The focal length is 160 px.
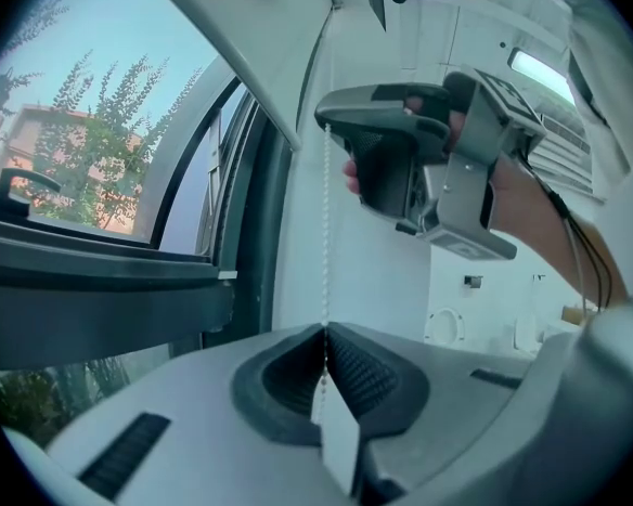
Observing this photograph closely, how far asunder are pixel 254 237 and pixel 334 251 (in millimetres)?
122

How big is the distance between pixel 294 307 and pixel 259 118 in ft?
1.054

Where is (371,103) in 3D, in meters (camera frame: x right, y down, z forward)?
(0.043, -0.118, 0.096)

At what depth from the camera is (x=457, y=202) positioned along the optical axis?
82 millimetres

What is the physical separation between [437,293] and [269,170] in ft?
6.251

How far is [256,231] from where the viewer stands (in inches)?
9.36

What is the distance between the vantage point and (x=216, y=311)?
0.210 metres

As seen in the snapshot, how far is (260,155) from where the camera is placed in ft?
0.813

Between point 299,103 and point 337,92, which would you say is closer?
point 337,92

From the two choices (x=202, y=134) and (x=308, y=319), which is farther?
(x=202, y=134)

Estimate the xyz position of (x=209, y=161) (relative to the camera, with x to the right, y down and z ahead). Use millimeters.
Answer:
(-204, -170, 252)

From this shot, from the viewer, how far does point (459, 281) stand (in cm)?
140.1

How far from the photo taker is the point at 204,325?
19.0 centimetres

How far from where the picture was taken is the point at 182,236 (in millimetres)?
291

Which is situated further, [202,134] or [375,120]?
[202,134]

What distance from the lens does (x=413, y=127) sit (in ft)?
0.313

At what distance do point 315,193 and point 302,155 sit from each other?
0.283 feet

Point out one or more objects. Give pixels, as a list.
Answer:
- bead chain (324, 241)
